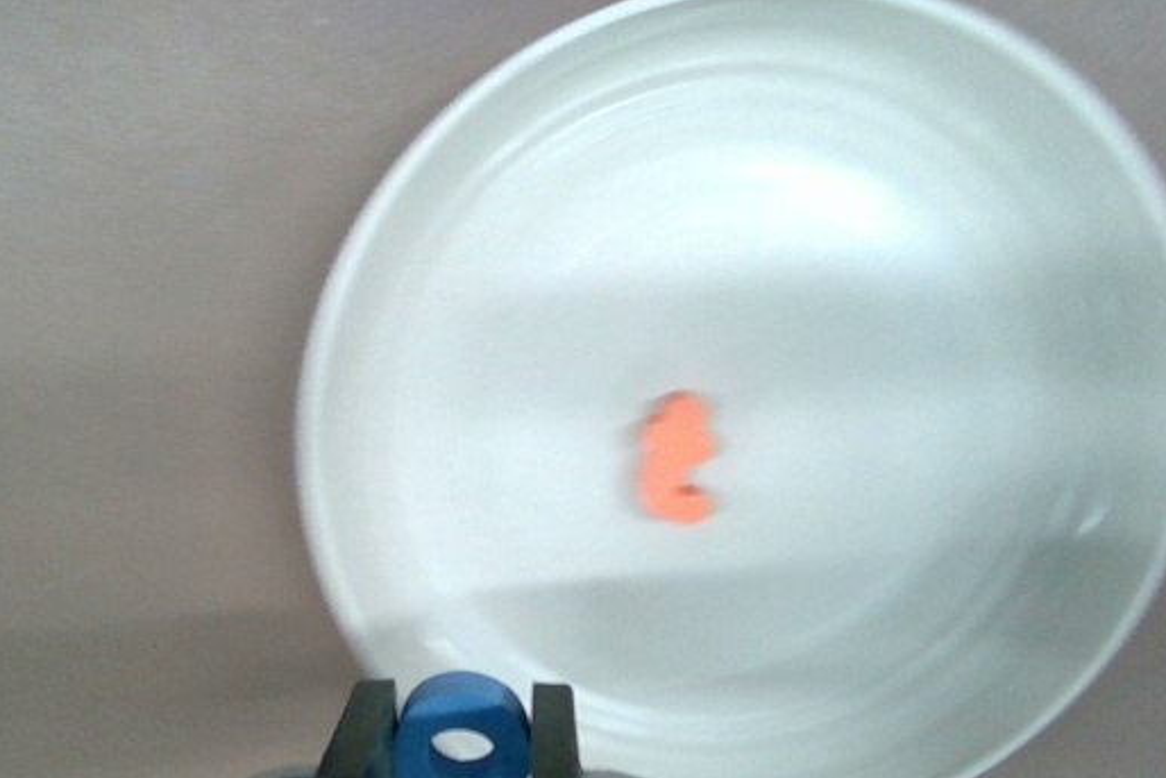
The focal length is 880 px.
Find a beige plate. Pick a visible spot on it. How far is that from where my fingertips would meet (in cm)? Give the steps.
Where the fingertips would meet: pixel (467, 738), depth ≈ 16.4 cm
Beige plate: pixel (475, 237), depth ≈ 19.5 cm
Ahead = object depth − fingertip depth = 19.5 − 16.4 = 3.1 cm
Right of the fingertips ≈ 0.0 cm
Down from the fingertips ≈ -10.0 cm
Straight-line distance = √(ahead² + right² + down²) = √(3.1² + 0.0² + (-10.0)²) = 10.5 cm
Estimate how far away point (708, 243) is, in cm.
20.2
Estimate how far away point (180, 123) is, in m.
0.199
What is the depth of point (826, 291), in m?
0.205
